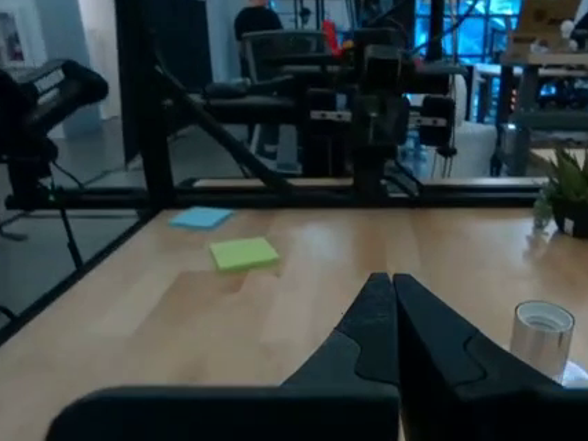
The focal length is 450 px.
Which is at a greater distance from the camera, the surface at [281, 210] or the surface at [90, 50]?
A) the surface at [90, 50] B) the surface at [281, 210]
A) the surface at [90, 50]
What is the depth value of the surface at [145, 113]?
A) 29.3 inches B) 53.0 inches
A) 29.3 inches
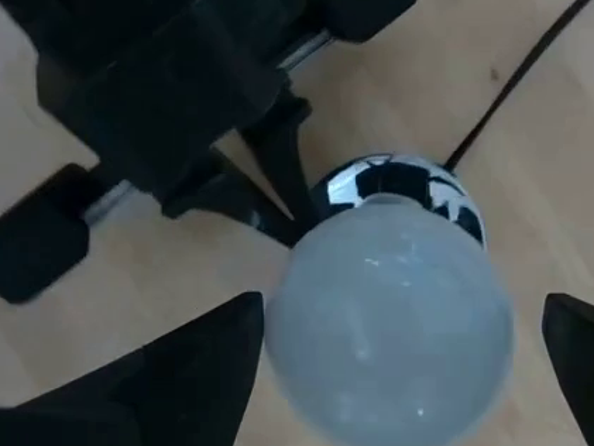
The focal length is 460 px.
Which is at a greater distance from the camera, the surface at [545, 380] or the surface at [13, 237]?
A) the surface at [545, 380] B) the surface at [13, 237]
A) the surface at [545, 380]
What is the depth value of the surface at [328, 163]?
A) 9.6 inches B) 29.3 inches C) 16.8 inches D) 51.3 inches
A) 9.6 inches
